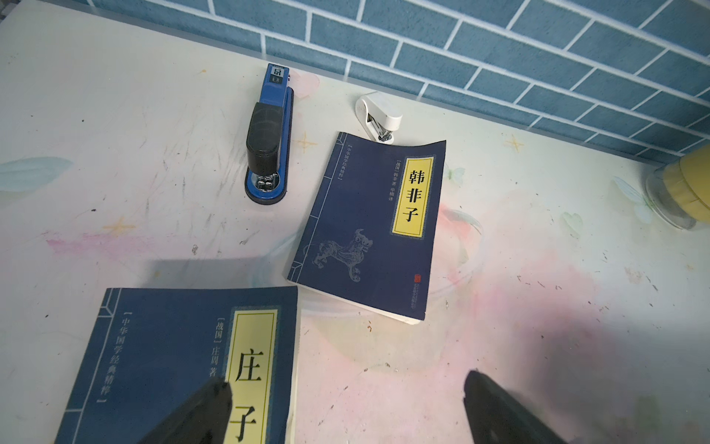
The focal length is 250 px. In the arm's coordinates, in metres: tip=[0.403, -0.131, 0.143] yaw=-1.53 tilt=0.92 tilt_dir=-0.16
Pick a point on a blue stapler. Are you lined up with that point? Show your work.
Blue stapler: pixel (269, 142)
Where the gripper would land if lowered straight down: (308, 366)
Offset right in the image ≈ -0.050 m
Offset up in the image ≈ 0.163 m
Image right, in the arm's axes = (cos(yaw), sin(yaw)) = (cos(-1.53), sin(-1.53)) = (0.041, -0.999)
Image up, in the arm's axes = (-sin(yaw), cos(yaw)) = (0.999, 0.041)
Move = offset right × image right + offset up × image up = -0.050 × (0.041, -0.999) + 0.163 × (0.999, 0.041) = (0.161, 0.057) m
Target = tip + move = (0.403, -0.131) + (0.161, 0.057) = (0.564, -0.074) m
Distance to move = √(0.161² + 0.057²) = 0.171 m
Lined up (within 0.02 m)? 0.171 ≥ 0.02, so no
